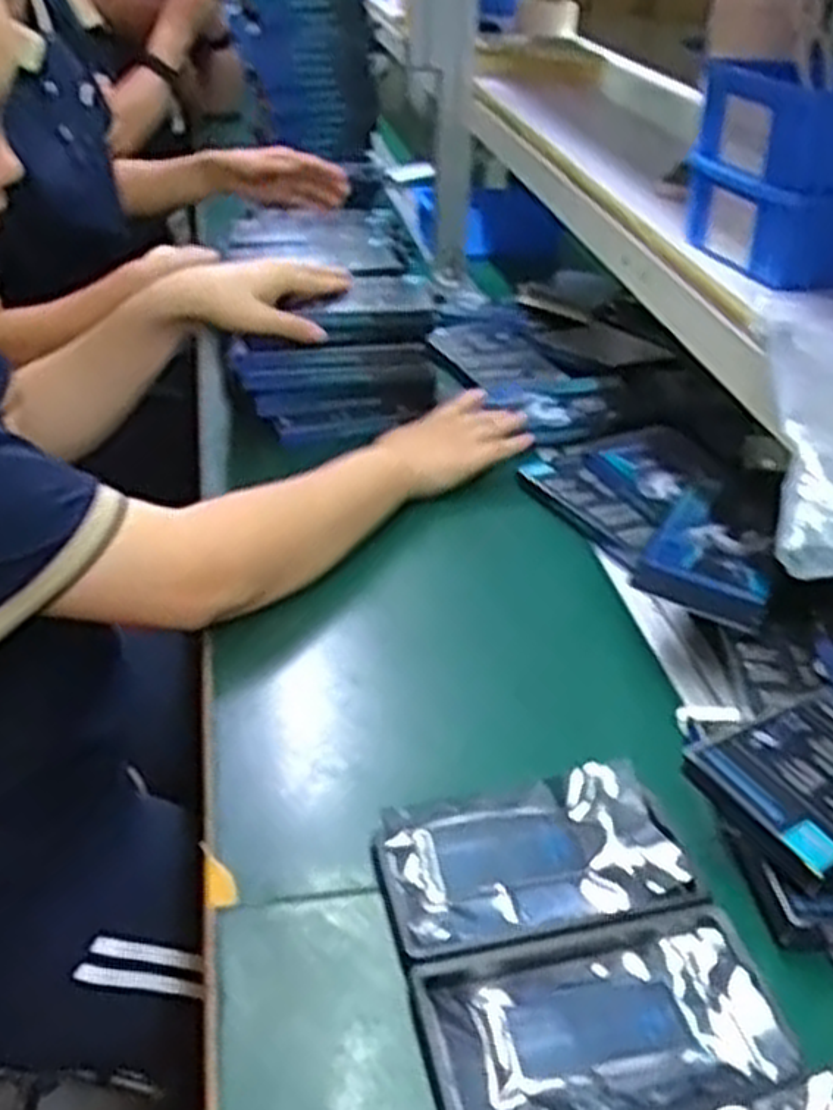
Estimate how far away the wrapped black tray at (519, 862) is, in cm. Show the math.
Endpoints: (385, 904), (674, 832)
Physical span: about 15.6 cm
Apparent span = sqrt((674 - 385)^2 + (904 - 832)^2) = 298 px
Focal length: about 1150 px
Distance = focal length * physical span / apparent span = 1150 * 15.6 / 298 = 60.2 cm
